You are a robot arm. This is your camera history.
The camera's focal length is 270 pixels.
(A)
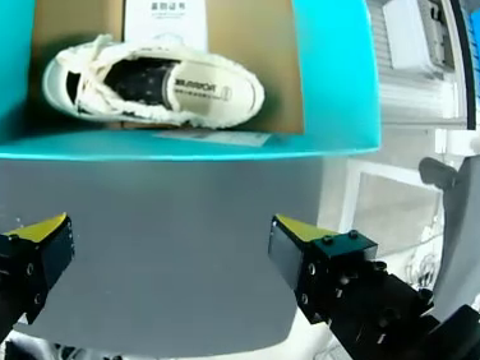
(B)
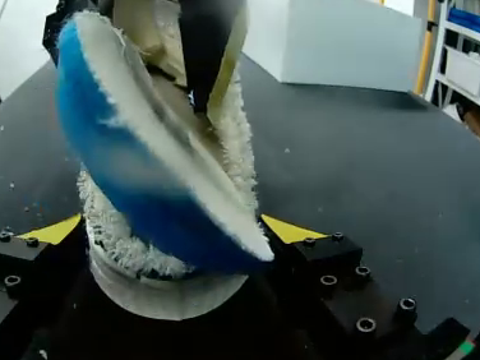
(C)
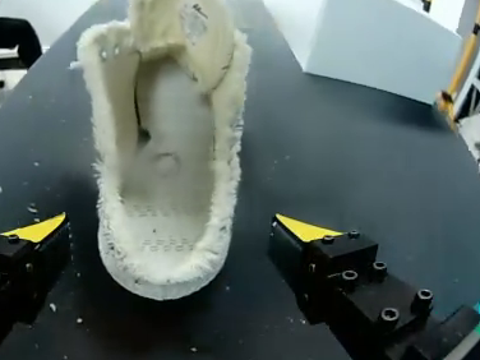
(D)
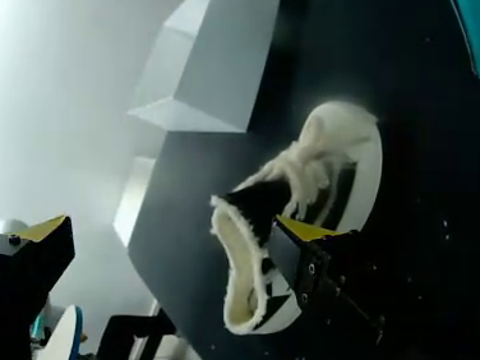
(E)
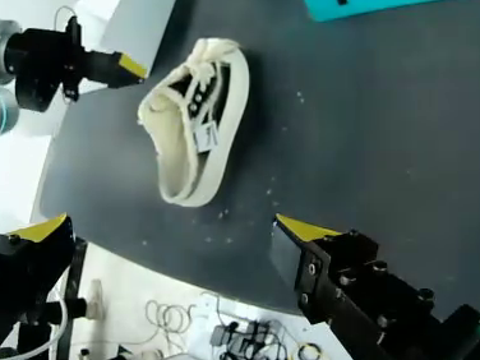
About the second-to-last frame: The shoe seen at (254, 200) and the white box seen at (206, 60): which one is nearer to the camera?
the shoe
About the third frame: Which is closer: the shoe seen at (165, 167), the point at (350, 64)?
the shoe seen at (165, 167)
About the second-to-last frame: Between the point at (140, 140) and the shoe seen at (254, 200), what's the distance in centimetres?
146.5 cm
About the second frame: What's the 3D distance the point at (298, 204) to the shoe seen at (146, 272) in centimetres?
10.9 cm
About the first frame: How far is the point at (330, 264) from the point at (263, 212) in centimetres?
31.2 cm
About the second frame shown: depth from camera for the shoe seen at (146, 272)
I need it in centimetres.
7.9 cm
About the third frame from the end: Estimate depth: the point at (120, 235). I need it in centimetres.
10.8 cm
